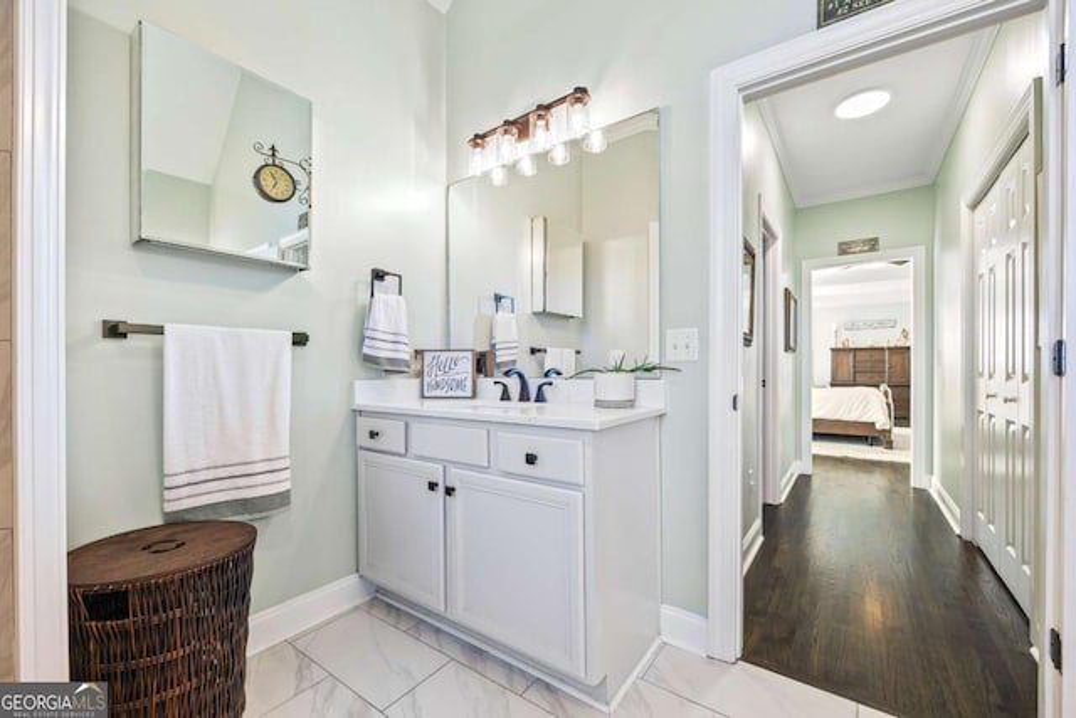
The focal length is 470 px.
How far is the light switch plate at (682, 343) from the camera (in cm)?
167.6
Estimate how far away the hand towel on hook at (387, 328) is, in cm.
197.7
